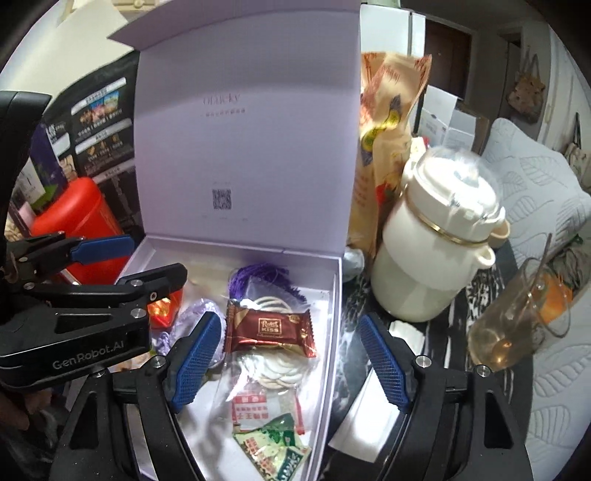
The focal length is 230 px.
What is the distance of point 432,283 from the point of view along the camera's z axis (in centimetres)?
15.0

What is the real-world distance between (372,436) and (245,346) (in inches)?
4.94

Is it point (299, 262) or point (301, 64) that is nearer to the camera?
point (301, 64)

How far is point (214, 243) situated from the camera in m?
0.215

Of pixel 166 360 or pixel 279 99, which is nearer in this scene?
pixel 166 360

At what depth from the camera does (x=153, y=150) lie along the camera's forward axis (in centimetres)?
18.0

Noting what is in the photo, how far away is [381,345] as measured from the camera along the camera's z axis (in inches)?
3.41

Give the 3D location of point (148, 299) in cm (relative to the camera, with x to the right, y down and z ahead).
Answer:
(-7.2, 2.3, 9.7)

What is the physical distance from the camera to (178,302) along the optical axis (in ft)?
0.692

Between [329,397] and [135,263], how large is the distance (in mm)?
232

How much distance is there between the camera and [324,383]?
6.00 inches

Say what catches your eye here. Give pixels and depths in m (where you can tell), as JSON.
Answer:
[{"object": "cream lidded pot", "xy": [439, 247], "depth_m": 0.134}, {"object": "open lilac gift box", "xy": [334, 295]}, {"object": "brown chocolate packet", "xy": [270, 328], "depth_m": 0.162}, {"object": "green-and-white sachet", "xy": [273, 450]}, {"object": "purple tassel", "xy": [259, 273], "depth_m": 0.209}]

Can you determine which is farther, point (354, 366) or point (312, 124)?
point (354, 366)

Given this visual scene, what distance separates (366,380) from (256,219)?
170 millimetres

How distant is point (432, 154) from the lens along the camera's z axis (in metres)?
0.140

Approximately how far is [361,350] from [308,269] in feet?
0.308

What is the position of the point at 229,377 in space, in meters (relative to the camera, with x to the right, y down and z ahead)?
(-0.056, 0.113, 0.179)

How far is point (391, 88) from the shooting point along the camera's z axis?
4.93 inches
